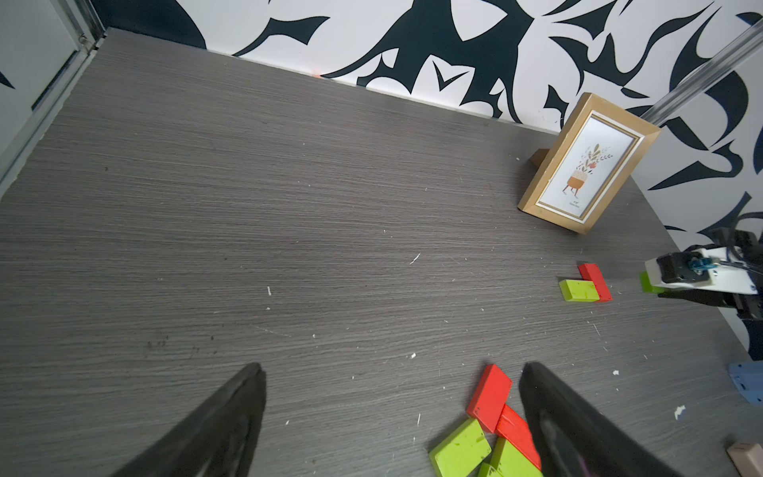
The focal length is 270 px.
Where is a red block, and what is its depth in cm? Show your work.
Position in the image: (488, 400)
Opposite edges: (475, 392), (504, 403)
Span in pixels = sqrt((504 - 475)^2 + (403 - 392)^2) = 31 px
Actual span: about 3.6 cm
Depth = focal length * actual span / span in pixels = 270 * 3.6 / 31 = 31.4 cm
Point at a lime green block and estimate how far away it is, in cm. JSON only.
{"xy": [578, 290], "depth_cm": 42.0}
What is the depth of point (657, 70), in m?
0.628
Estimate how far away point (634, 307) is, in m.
0.465
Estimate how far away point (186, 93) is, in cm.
39.0
